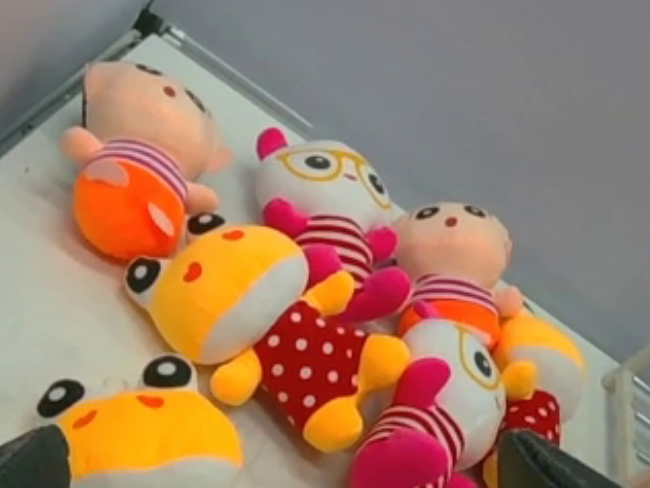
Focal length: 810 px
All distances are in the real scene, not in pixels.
point-to-point distance the point at [116, 260]–the point at [254, 285] ... 0.124 m
point-to-point distance the point at [463, 435]–the point at [360, 454] ... 0.088 m
point-to-point distance the point at [488, 21]–the point at [533, 289] ... 0.315 m
the point at [488, 21] compared to the point at [533, 289], nearer ... The point at [488, 21]
